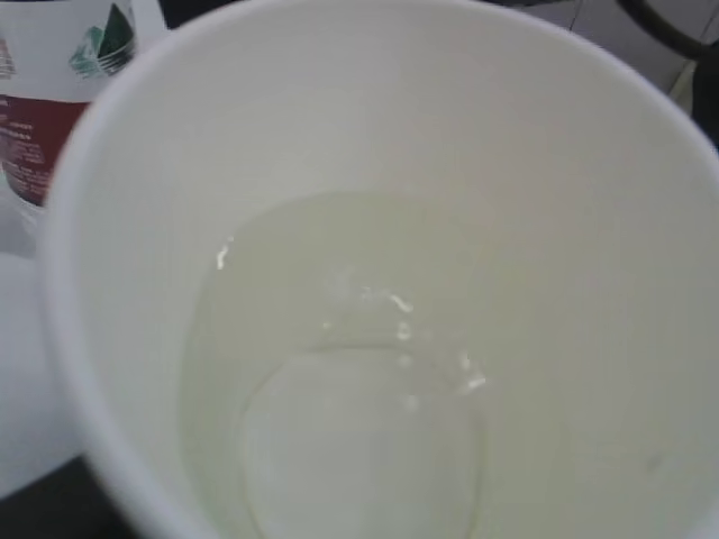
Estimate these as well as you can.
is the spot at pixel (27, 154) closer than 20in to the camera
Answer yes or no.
yes
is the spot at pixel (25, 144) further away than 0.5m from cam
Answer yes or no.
no
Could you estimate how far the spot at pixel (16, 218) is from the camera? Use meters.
0.267m, roughly.
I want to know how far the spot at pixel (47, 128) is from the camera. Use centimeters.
The depth is 19.2cm.
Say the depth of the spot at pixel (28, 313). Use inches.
I'd estimate 9.2in.
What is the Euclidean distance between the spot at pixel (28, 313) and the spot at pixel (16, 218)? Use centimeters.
Roughly 6.0cm.
